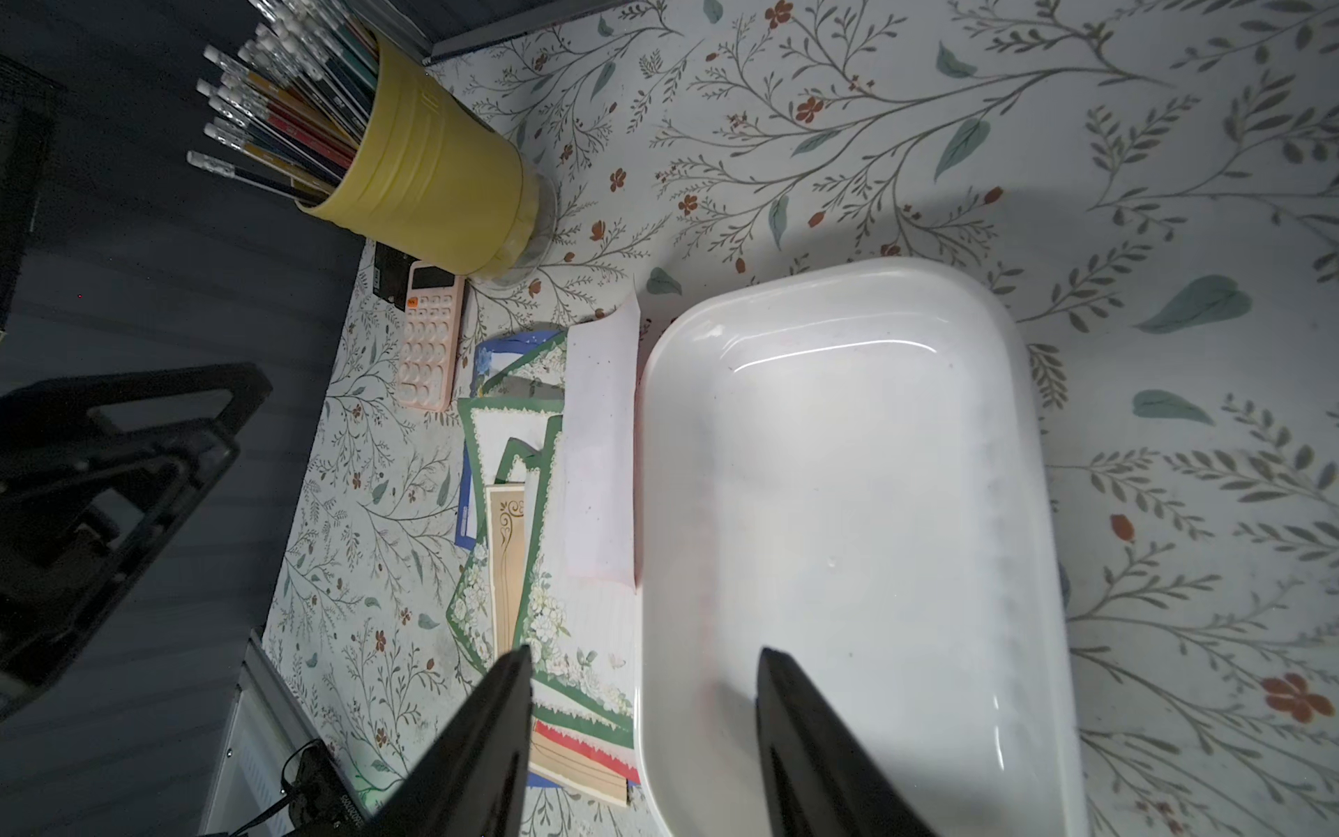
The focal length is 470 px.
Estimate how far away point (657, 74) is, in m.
0.36
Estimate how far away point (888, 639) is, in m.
0.22
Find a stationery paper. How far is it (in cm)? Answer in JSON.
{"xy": [602, 344], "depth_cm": 29.3}
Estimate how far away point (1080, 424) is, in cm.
20.1
